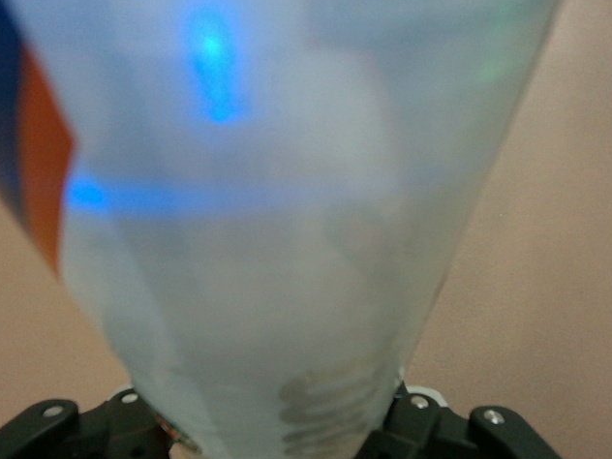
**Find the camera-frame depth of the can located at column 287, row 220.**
I'd say 0.123m.

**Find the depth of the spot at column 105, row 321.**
I'd say 0.130m.

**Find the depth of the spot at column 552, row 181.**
I'd say 0.319m.

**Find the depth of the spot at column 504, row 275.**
I'd say 0.251m.

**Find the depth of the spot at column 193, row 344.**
I'd say 0.100m.

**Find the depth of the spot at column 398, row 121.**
I'd say 0.140m.

